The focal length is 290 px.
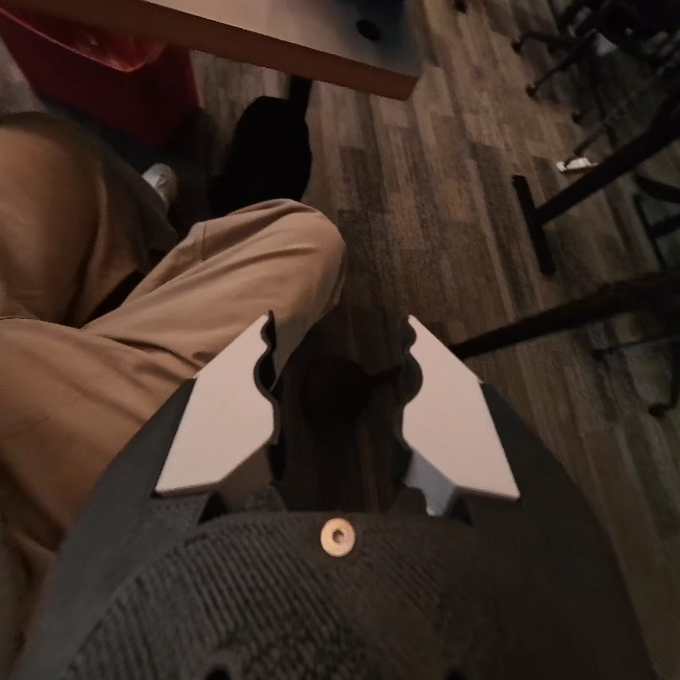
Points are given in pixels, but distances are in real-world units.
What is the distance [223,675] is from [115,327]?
0.251 m

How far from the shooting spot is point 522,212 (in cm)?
150.3

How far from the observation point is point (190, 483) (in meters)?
0.062

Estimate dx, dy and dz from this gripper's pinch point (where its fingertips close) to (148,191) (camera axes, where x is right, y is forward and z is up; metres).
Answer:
(-0.249, 0.218, 0.178)

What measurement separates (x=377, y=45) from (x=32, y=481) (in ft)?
1.868

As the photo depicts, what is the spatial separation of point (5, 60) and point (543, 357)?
2241 millimetres

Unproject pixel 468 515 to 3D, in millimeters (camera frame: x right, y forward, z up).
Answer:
(27, 59, -36)

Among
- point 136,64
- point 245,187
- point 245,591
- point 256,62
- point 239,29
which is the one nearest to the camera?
point 245,591

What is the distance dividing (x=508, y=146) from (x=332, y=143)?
1.085 meters

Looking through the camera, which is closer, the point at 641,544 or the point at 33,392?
the point at 33,392

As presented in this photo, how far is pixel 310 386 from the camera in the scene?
916mm

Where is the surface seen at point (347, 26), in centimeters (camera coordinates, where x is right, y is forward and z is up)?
(1.0, 36.8, 40.5)

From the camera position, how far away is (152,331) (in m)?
0.222

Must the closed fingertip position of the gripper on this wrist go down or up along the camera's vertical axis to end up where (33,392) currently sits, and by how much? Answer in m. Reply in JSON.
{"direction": "down", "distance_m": 0.048}

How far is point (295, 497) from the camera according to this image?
84.5cm

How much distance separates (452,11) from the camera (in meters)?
1.785

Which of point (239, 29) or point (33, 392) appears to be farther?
point (239, 29)

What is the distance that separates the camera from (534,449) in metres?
0.070

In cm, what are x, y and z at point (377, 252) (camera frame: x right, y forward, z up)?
(15.4, 116.2, 35.6)

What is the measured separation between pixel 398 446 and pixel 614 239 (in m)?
2.361

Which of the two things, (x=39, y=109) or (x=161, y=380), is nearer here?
(x=161, y=380)

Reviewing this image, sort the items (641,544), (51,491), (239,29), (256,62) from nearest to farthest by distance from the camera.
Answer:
(51,491), (239,29), (256,62), (641,544)

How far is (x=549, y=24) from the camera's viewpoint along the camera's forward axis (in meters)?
2.145

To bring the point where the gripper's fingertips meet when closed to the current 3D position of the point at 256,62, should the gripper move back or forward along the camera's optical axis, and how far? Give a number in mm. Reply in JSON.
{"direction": "forward", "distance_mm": 191}

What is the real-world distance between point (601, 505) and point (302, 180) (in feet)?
5.437

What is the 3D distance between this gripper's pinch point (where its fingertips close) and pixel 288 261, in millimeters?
73

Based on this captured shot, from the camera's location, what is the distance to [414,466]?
0.071 metres
